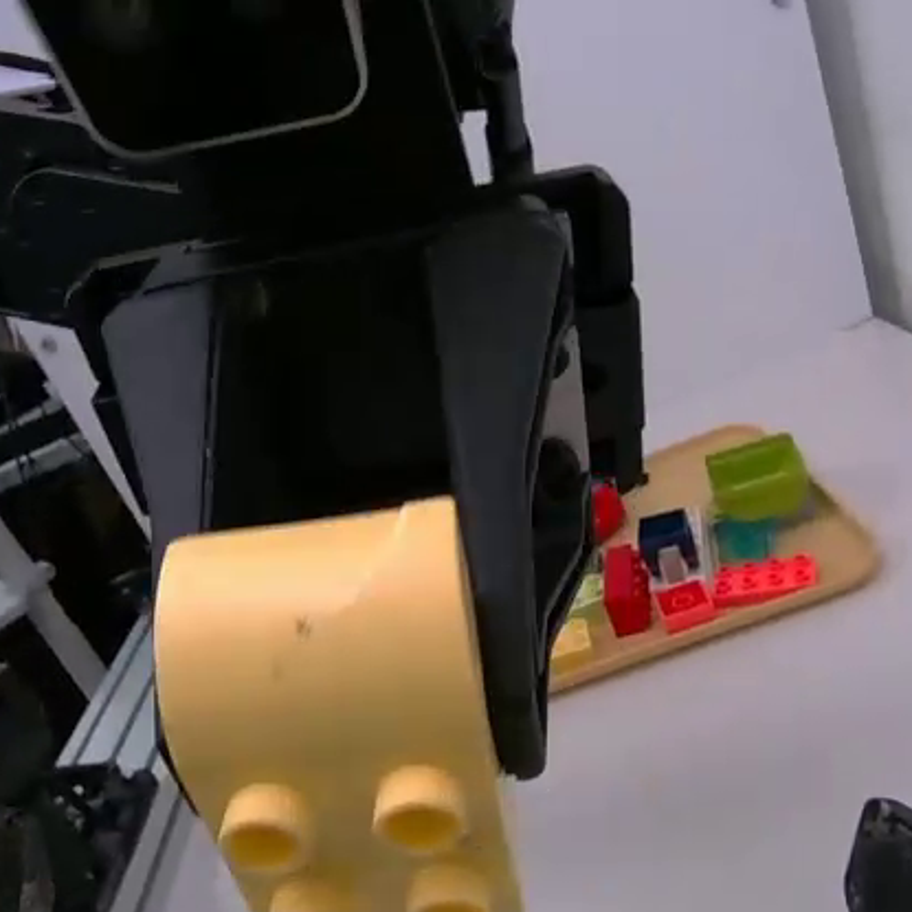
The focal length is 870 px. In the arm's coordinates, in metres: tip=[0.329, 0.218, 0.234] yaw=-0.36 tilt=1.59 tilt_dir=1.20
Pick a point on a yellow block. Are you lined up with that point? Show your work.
Yellow block: pixel (321, 697)
Going straight down, the gripper lands at: (450, 853)
Gap right in the picture ≈ -0.002 m
Gap up in the picture ≈ -0.002 m
Picture right, in the arm's axes = (cos(yaw), sin(yaw)) = (cos(-0.36), sin(-0.36)) = (0.936, -0.352)
Picture up, in the arm's axes = (-sin(yaw), cos(yaw)) = (0.352, 0.936)
Move = gap right * picture right + gap up * picture up = -0.002 * (0.936, -0.352) + (-0.002) * (0.352, 0.936) = (-0.003, -0.001) m
Target = tip + move = (0.329, 0.218) + (-0.003, -0.001) = (0.326, 0.217) m
Length of the move = sqrt((-0.003)^2 + (-0.001)^2) = 0.003 m
Lined up (within 0.02 m)? 0.003 < 0.02, so yes
